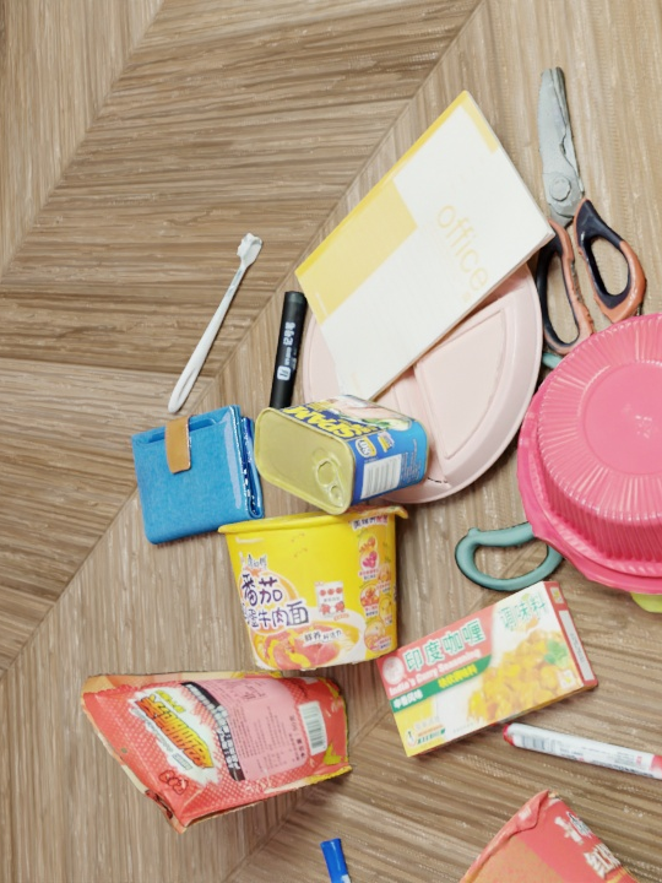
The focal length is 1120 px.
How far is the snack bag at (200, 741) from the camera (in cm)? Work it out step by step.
Endpoints: (92, 728), (346, 719)
Real size ≈ 18.8 cm
Size in the image = √((346 - 92)² + (728 - 719)²) = 254 px
Distance = focal length × real size / size in the image = 1120 × 18.8 / 254 = 82.9 cm
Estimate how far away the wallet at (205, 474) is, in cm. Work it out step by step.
Endpoints: (137, 486), (254, 458)
Real size ≈ 10.7 cm
Size in the image = √((254 - 137)² + (486 - 458)²) = 120 px
Distance = focal length × real size / size in the image = 1120 × 10.7 / 120 = 99.9 cm
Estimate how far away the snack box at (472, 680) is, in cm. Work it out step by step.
Endpoints: (390, 706), (577, 632)
Real size ≈ 14.5 cm
Size in the image = √((577 - 390)² + (706 - 632)²) = 201 px
Distance = focal length × real size / size in the image = 1120 × 14.5 / 201 = 80.8 cm
